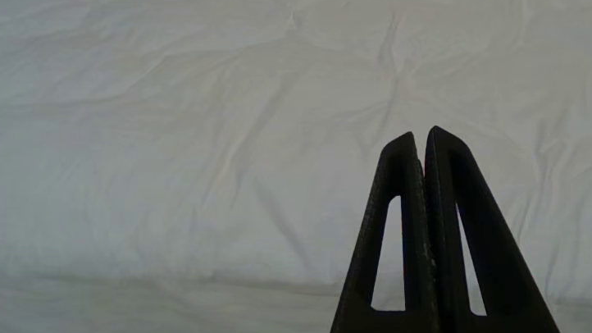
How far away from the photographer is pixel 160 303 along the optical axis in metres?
0.490

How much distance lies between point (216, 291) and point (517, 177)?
281 mm

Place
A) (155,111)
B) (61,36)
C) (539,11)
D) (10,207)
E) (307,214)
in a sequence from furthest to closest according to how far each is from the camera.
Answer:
(61,36) → (539,11) → (155,111) → (10,207) → (307,214)

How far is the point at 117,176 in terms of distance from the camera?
0.520m

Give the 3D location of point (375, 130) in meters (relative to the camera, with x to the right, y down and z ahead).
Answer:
(0.079, -0.035, 0.513)

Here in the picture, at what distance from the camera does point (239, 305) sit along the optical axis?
470 millimetres

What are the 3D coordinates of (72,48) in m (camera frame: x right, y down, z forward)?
(-0.274, -0.146, 0.705)

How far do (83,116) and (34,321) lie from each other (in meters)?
0.210

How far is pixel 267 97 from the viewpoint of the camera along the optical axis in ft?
1.891

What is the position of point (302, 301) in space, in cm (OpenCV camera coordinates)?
(0.7, 11.4, 44.9)

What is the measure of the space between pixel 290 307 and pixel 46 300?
0.233 m

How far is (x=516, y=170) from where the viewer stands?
0.456 metres

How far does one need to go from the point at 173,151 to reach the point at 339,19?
0.981 feet

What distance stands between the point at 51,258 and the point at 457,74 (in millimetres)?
439

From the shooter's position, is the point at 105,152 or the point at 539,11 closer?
the point at 105,152

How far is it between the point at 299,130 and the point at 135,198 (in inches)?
6.40

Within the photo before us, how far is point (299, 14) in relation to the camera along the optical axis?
2.350 ft

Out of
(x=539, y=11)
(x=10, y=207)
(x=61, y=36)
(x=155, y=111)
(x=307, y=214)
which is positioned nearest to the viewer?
(x=307, y=214)

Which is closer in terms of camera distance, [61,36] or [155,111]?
[155,111]

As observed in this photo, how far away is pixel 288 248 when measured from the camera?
1.463ft

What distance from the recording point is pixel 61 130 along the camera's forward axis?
579 mm

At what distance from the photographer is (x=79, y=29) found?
742mm

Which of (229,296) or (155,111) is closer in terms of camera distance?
(229,296)
